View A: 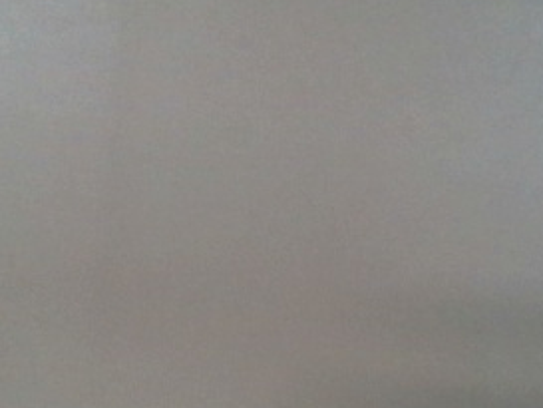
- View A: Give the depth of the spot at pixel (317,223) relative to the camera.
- about 20.8 in
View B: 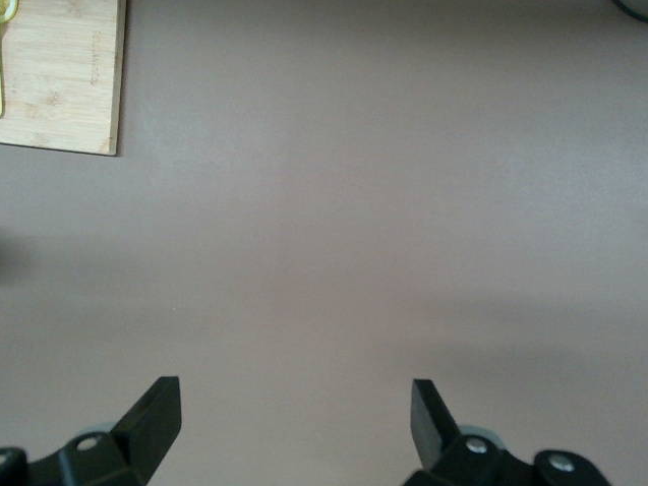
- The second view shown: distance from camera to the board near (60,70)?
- about 20.2 in
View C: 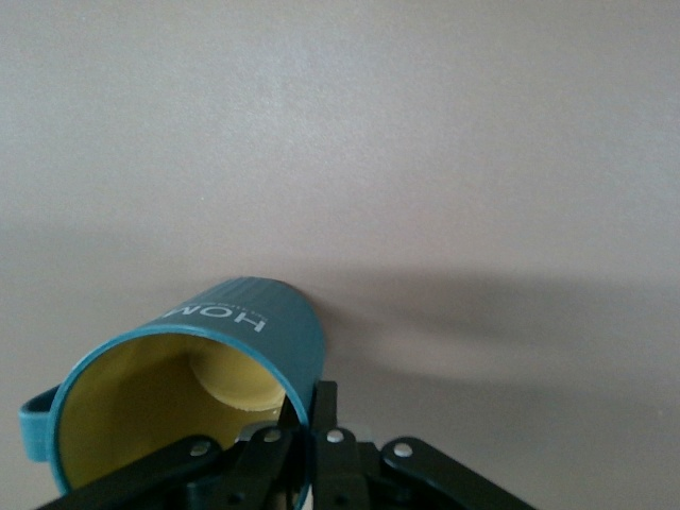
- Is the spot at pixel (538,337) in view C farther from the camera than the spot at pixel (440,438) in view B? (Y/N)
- Y
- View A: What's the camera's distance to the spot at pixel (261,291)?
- about 20.9 in
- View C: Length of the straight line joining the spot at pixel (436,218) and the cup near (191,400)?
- about 5.7 in
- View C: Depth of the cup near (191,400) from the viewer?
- about 7.6 in
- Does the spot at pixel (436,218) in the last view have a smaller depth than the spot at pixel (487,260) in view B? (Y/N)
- Y
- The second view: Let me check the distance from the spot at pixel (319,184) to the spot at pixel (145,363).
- about 13.8 in
